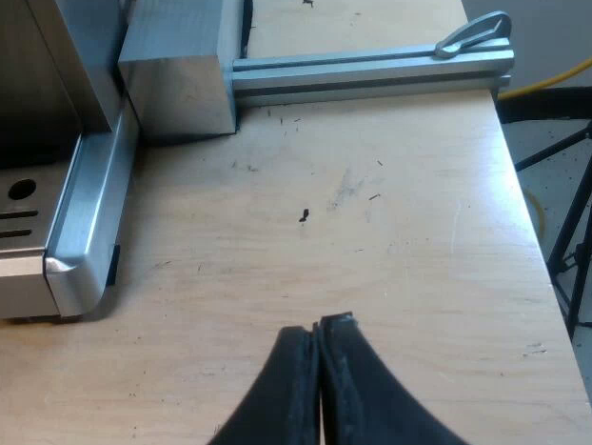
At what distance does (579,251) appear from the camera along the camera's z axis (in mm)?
1087

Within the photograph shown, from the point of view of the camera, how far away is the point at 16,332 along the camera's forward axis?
396 millimetres

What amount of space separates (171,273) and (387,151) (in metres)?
0.197

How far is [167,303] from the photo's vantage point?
400 mm

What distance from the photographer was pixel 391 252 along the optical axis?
41.0 cm

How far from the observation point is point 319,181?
18.12 inches

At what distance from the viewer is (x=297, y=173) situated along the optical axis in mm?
468

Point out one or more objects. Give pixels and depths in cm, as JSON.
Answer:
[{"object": "grey metal rail", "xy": [372, 70], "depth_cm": 49.6}, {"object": "aluminium block", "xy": [177, 75], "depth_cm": 45.5}]

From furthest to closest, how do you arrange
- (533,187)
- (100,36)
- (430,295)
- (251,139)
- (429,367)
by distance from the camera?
(533,187), (251,139), (100,36), (430,295), (429,367)

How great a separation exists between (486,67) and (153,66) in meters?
0.274

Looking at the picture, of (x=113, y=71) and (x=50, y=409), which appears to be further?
(x=113, y=71)

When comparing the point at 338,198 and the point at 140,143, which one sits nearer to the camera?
the point at 338,198

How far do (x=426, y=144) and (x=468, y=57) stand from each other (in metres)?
0.087

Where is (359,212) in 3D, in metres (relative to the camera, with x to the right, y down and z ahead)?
(0.048, -0.007, 0.436)

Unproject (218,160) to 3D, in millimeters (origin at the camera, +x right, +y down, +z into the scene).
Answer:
(-65, -52, 486)

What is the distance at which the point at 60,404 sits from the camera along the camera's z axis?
1.180ft

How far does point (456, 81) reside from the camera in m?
0.507

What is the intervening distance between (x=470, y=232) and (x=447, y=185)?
0.048m
